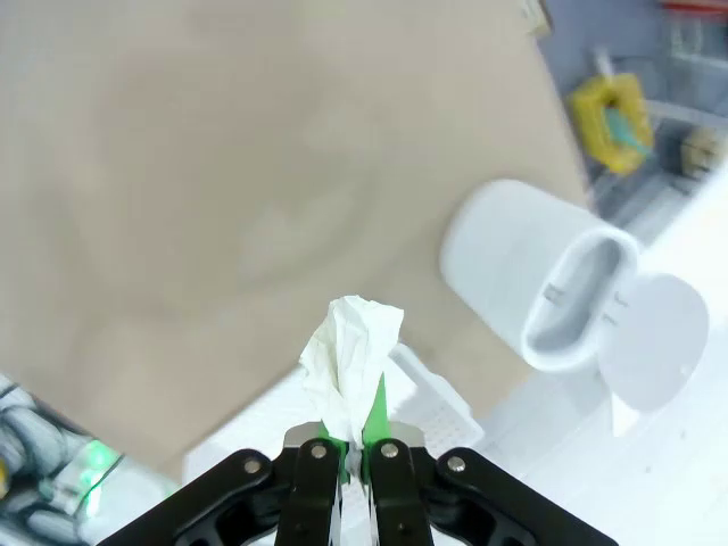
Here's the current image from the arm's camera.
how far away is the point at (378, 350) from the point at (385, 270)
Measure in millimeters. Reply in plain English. Between the point at (385, 270) and the point at (378, 350), the distance is 270 millimeters.
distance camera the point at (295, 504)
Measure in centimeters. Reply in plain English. From the viewpoint of this photo, the point at (295, 504) is 8.0 centimeters away.
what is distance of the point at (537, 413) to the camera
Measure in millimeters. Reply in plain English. The depth of the point at (537, 413) is 1387 millimeters.
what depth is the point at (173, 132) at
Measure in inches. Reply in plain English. The range from the camera to the point at (173, 132) is 10.6 inches.
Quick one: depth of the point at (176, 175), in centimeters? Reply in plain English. The point at (176, 175) is at a depth of 28.4 centimeters.
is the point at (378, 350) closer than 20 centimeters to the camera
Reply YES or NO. YES
